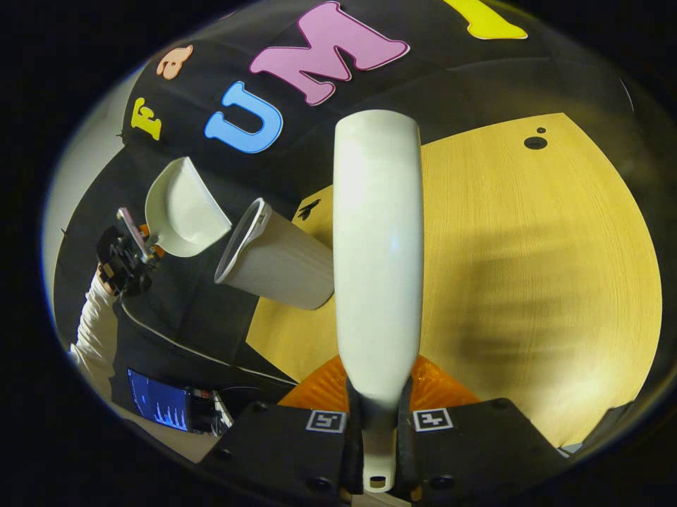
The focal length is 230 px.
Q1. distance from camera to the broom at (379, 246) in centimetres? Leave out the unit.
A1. 7.9

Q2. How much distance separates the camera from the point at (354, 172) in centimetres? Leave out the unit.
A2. 8.0

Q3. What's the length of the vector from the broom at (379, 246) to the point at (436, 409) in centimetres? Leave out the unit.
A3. 7.2

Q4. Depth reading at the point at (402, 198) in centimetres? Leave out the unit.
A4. 7.8

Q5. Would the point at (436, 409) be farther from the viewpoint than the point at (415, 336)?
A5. no

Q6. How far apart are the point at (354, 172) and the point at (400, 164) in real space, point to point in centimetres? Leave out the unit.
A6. 1.8

